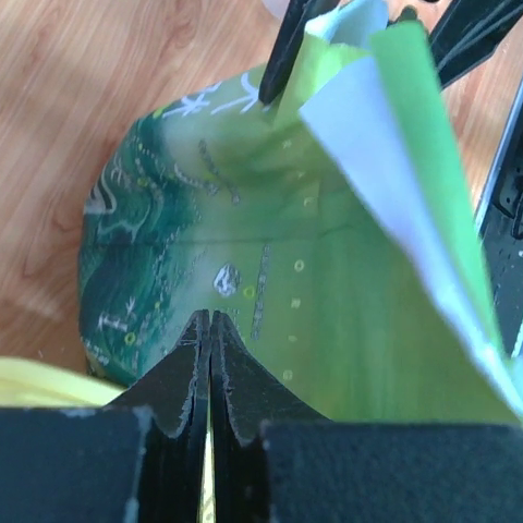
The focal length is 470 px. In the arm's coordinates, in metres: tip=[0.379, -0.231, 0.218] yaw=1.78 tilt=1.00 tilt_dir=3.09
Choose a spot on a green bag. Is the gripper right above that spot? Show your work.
Green bag: pixel (235, 228)
Going straight down, the gripper lands at: (149, 311)
Gap right in the image ≈ 0.030 m
Gap up in the image ≈ 0.037 m
Image right, in the arm's axes = (cos(yaw), sin(yaw)) = (cos(1.78), sin(1.78)) = (-0.208, 0.978)
Image up, in the arm's axes = (-sin(yaw), cos(yaw)) = (-0.978, -0.208)
Move = gap right × image right + gap up × image up = 0.030 × (-0.208, 0.978) + 0.037 × (-0.978, -0.208) = (-0.042, 0.022) m
Target = tip + move = (0.379, -0.231) + (-0.042, 0.022) = (0.337, -0.209) m
Distance to move = √((-0.042)² + 0.022²) = 0.047 m
Lined up (within 0.02 m)? 0.047 ≥ 0.02, so no
